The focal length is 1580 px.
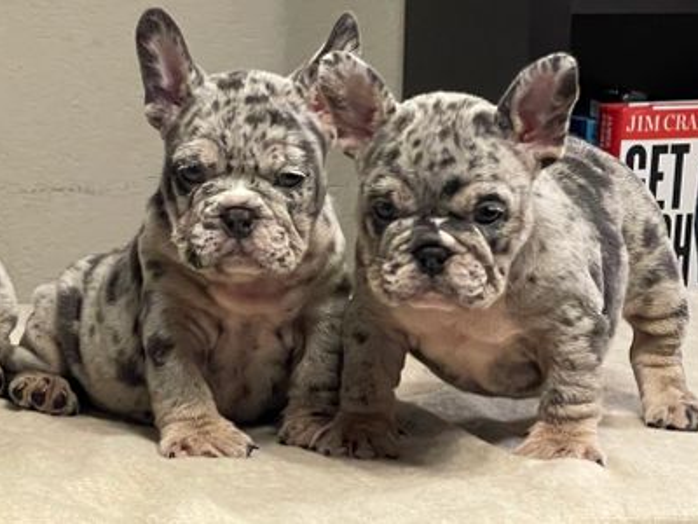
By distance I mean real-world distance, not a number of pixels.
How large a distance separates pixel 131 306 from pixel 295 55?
3.99ft

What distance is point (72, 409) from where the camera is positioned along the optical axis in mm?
2154

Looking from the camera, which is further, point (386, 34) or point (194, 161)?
point (386, 34)

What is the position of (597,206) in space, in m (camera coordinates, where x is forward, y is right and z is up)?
(2.11, 0.33, 0.07)

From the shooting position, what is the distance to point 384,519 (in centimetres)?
169

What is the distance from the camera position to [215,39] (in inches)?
124

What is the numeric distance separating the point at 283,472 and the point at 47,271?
4.76ft

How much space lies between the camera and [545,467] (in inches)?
72.6

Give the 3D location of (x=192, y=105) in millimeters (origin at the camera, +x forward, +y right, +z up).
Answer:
(1979, -194, 195)

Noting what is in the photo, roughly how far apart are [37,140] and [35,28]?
0.71 ft

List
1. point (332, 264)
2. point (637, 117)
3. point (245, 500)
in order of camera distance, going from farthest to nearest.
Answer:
point (637, 117)
point (332, 264)
point (245, 500)

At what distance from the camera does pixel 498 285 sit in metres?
1.82

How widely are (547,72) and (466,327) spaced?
323 mm

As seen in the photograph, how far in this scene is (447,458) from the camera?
6.38 ft

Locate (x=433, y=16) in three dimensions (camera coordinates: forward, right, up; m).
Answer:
(3.05, 0.16, 0.47)

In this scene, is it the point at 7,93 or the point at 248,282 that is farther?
the point at 7,93

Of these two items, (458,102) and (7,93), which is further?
(7,93)

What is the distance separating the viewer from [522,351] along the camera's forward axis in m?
1.97

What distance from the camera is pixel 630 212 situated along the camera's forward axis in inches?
85.8

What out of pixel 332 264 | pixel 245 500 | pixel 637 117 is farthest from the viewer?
pixel 637 117

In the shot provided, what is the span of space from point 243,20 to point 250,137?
1287mm

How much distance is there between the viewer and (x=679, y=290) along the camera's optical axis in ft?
7.20

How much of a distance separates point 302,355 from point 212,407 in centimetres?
15
